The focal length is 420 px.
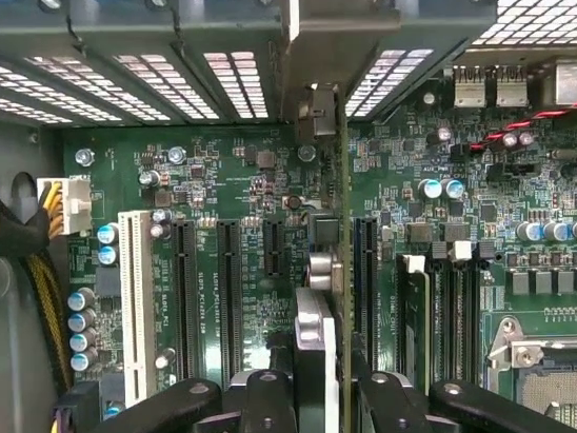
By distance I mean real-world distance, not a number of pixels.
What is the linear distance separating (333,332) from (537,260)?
0.122 m

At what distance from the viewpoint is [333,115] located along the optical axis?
11.8 centimetres

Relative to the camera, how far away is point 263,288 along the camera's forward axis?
0.625ft

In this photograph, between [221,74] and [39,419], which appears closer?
[221,74]

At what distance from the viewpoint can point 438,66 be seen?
108 millimetres

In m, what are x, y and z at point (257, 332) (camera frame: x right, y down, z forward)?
(-0.014, 0.053, 0.191)

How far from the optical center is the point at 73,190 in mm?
171

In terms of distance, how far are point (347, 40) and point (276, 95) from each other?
5.4cm

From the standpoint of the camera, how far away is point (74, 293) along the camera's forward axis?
18.3 centimetres

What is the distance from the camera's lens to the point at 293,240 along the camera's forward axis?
189 millimetres

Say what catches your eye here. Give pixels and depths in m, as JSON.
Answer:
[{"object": "processor socket", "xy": [572, 379], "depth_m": 0.191}, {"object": "green motherboard", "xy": [242, 184], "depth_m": 0.188}, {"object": "gpu", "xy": [327, 268], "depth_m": 0.132}]

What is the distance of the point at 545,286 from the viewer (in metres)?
0.184

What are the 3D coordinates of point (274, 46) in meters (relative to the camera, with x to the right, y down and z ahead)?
(-0.003, -0.037, 0.090)

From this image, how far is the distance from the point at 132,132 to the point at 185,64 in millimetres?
99

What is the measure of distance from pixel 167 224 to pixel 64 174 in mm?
54

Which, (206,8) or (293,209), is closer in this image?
(206,8)

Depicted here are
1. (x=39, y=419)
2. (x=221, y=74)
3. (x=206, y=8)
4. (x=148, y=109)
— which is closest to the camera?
(x=206, y=8)

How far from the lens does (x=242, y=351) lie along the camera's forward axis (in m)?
0.192
